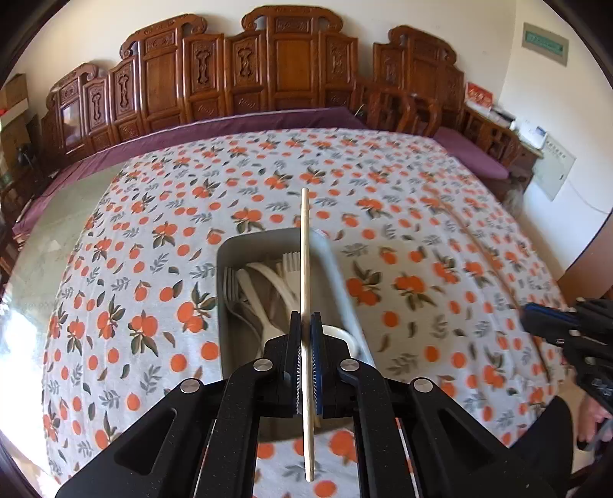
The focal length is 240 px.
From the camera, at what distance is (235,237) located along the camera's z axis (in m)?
0.254

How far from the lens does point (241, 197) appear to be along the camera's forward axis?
1.261 ft

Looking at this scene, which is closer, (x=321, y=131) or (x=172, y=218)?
(x=172, y=218)

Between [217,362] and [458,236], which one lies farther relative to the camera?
[458,236]

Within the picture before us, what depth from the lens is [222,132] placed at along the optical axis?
84.1 centimetres

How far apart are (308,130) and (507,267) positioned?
1.950ft

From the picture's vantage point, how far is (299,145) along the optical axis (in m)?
0.522

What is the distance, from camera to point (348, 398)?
68 millimetres

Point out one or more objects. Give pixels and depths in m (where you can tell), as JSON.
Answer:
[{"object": "pale wooden chopstick", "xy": [305, 245]}, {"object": "grey tray", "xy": [221, 319], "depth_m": 0.205}, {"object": "tablecloth", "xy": [153, 238], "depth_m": 0.320}]

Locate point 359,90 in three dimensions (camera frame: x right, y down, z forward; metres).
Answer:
(0.281, -0.890, 0.971)

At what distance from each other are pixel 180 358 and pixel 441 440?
0.831 feet

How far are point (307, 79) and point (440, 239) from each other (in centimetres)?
111.7

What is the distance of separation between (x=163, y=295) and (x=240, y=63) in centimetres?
120.3

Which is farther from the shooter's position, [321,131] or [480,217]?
[321,131]

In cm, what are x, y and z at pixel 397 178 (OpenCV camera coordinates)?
(19.6, -17.6, 45.5)

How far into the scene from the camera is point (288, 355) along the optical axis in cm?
8.5

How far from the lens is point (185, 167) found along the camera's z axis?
0.454m

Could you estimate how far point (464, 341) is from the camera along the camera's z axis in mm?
239
